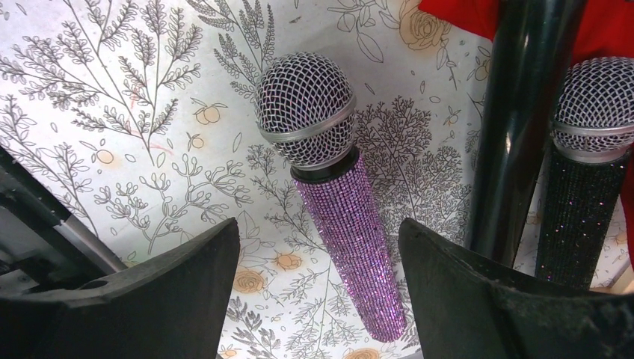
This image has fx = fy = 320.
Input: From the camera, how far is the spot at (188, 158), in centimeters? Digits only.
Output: 19.7
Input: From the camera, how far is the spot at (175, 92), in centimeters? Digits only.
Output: 17.5
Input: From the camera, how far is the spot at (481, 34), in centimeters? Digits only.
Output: 17.7
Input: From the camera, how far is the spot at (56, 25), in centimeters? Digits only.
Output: 15.1
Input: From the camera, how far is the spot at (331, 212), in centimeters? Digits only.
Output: 17.9
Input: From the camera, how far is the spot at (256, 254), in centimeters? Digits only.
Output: 24.7
